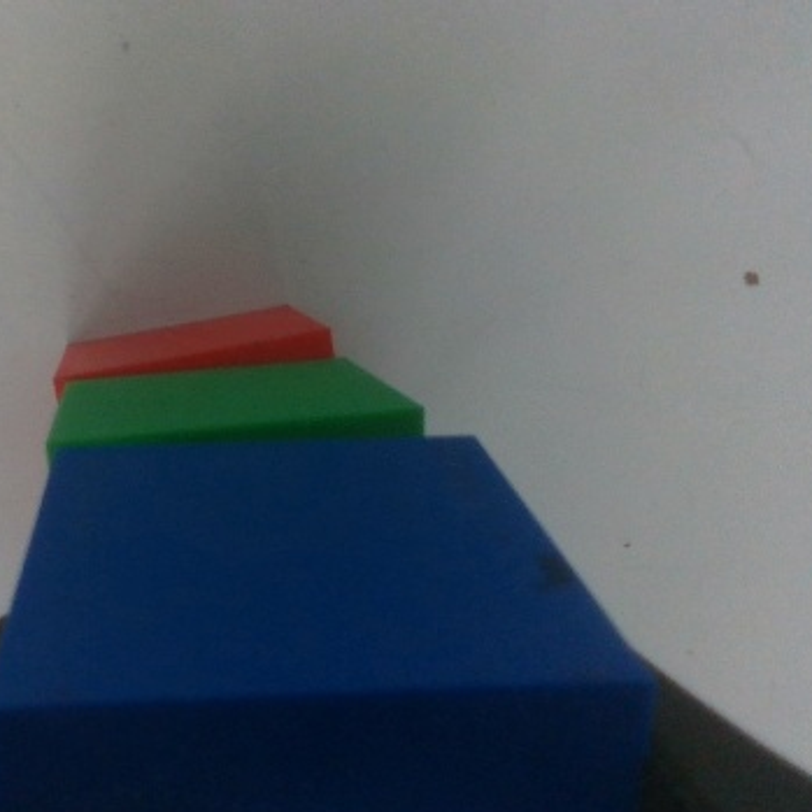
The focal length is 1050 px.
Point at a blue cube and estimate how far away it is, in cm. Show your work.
Position in the image: (315, 654)
Endpoints: (3, 637), (617, 637)
Size in pixels = 617 - 3 = 614 px
Real size ≈ 5.7 cm
Distance from the camera = focal length * real size / size in pixels = 1050 * 5.7 / 614 = 9.7 cm
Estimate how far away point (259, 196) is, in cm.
21.7
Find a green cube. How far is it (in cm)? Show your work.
Position in the image: (315, 399)
Endpoints: (57, 418), (403, 395)
Size in pixels = sqrt((403 - 57)^2 + (418 - 395)^2) = 347 px
Real size ≈ 5.7 cm
Distance from the camera = focal length * real size / size in pixels = 1050 * 5.7 / 347 = 17.2 cm
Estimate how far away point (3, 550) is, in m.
0.231
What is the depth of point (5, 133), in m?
0.210
